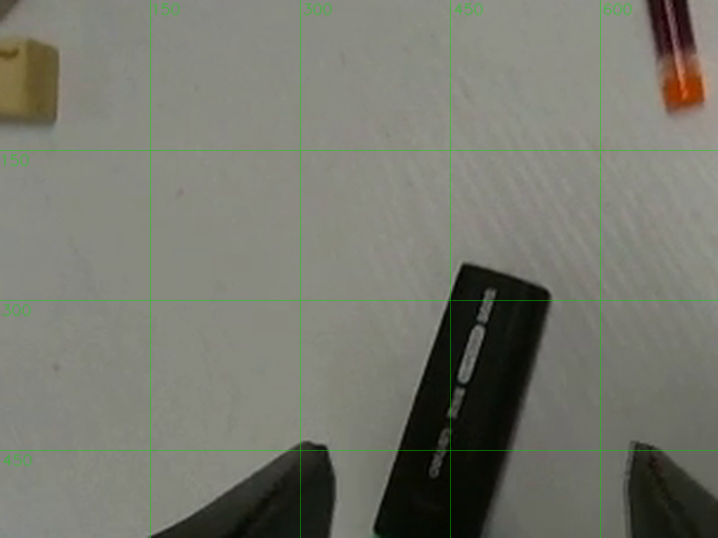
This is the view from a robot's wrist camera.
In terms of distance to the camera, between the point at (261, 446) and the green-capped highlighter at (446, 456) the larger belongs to the point at (261, 446).
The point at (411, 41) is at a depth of 24.9 centimetres.
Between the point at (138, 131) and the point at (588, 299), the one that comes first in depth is the point at (588, 299).
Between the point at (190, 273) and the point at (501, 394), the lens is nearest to the point at (501, 394).
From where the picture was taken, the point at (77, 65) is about 30.1 centimetres away.
